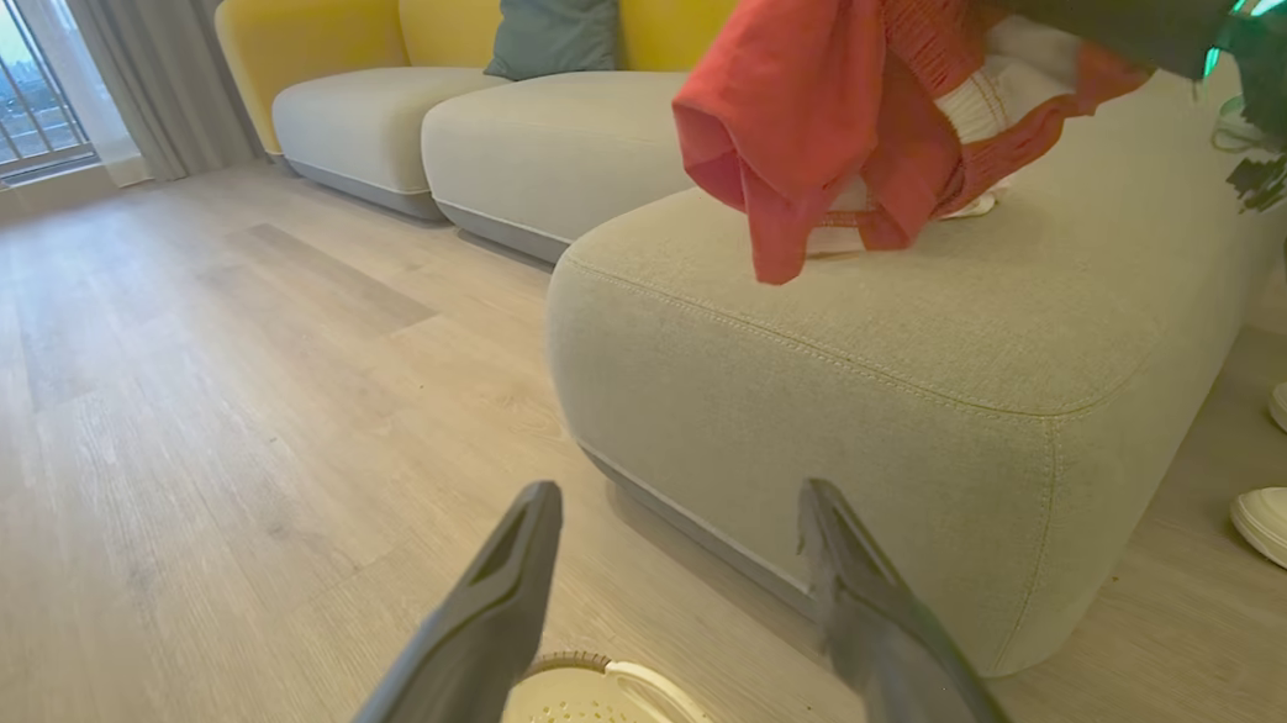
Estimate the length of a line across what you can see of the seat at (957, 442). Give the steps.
Actual size: about 32.9 cm
Opposite edges: (911, 249), (1014, 673)
Size in pixels = sqrt((1014 - 911)^2 + (673 - 249)^2) = 436 px
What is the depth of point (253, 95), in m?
2.329
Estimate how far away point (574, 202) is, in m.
1.247
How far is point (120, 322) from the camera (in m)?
1.436
